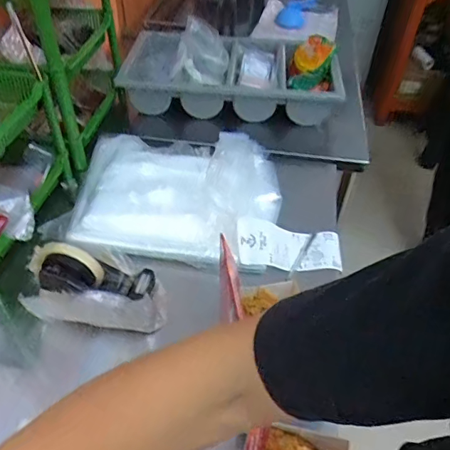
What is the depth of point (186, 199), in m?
0.797
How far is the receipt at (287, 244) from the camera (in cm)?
73.6
